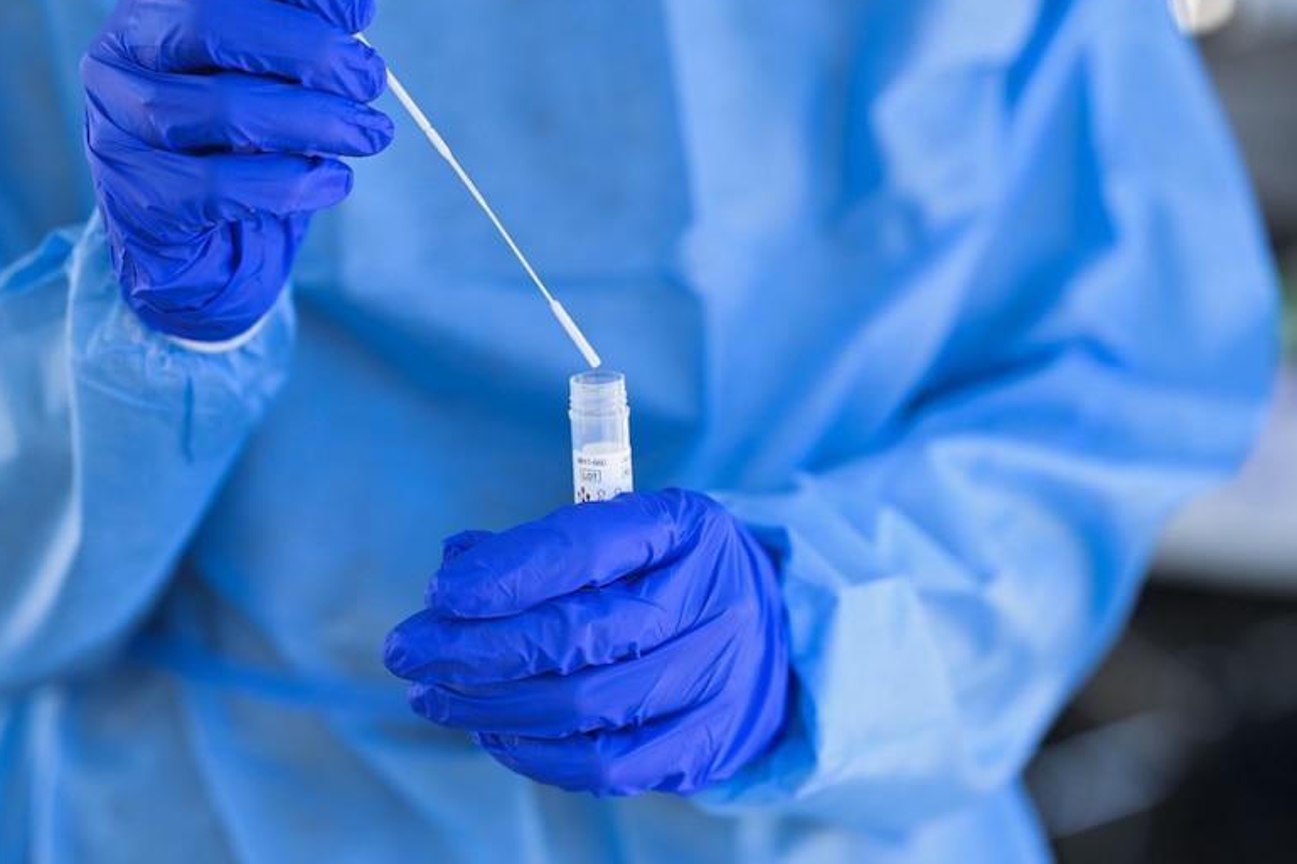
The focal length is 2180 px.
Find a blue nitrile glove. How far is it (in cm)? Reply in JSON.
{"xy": [229, 118], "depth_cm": 55.3}
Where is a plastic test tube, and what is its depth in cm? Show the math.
Location: (600, 435)
Edges: (598, 371), (602, 499)
Apparent size = √((602 - 598)² + (499 - 371)²) = 128 px
Actual size ≈ 3.7 cm
Depth = focal length × actual size / apparent size = 2180 × 3.7 / 128 = 63.0 cm
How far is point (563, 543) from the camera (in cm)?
57.7
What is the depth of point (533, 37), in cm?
68.7
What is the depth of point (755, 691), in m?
0.636
